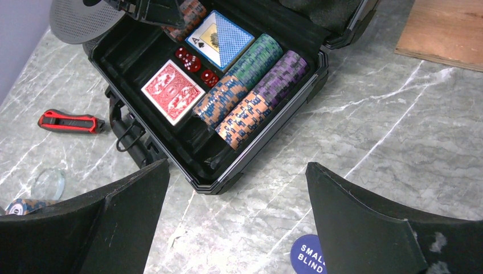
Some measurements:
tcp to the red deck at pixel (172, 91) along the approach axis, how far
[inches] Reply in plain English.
The gripper's remaining advance to be level with the red deck at pixel (172, 91) is 7.8 in.
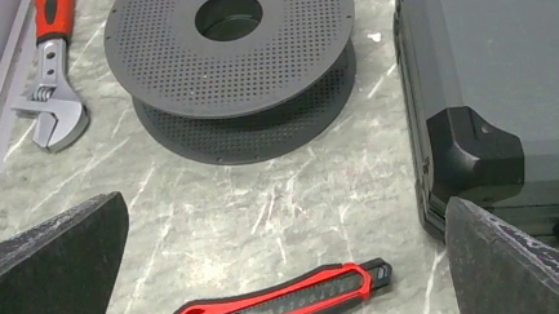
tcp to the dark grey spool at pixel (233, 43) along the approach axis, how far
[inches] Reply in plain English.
The gripper's remaining advance to be level with the dark grey spool at pixel (233, 43) is 9.7 in.
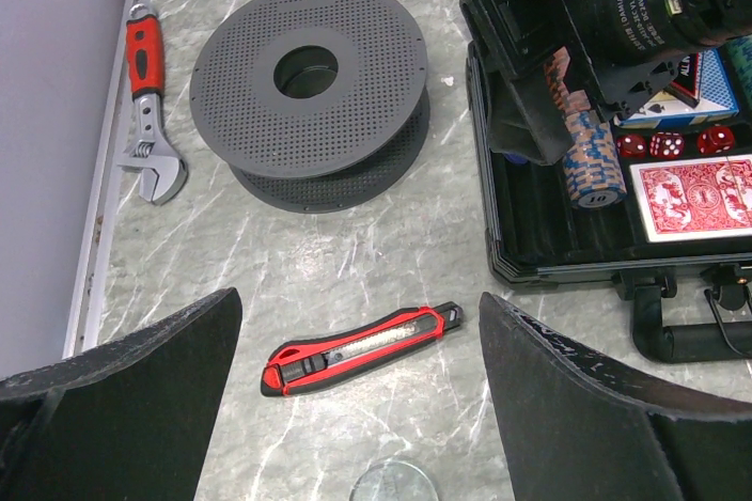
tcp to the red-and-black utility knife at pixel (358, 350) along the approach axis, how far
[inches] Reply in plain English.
The gripper's remaining advance to be level with the red-and-black utility knife at pixel (358, 350) is 3.1 in.
